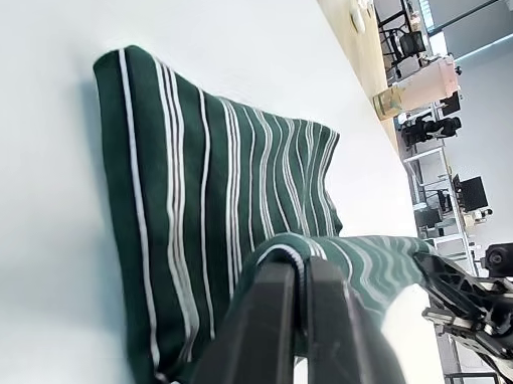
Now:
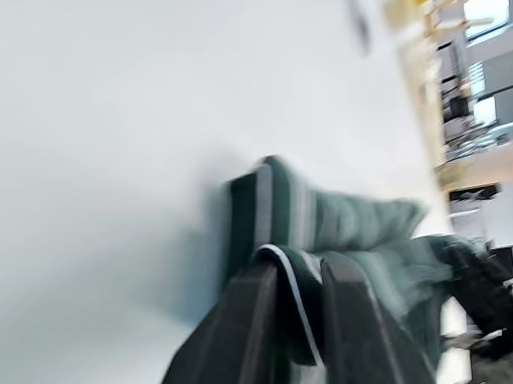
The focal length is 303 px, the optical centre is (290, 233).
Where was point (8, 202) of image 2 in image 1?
out of view
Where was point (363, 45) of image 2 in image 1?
out of view
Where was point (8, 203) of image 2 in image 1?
out of view
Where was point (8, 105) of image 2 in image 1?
out of view
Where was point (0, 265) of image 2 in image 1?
out of view
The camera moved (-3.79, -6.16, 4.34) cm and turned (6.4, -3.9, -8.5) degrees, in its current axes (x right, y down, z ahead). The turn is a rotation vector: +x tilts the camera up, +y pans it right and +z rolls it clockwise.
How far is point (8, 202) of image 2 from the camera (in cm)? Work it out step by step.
Match in image 1: out of view, so can't triangulate
Depth by eye ≈ 6.8 cm
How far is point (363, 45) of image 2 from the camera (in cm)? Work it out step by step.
Match in image 1: out of view, so can't triangulate
Depth by eye ≈ 32.8 cm
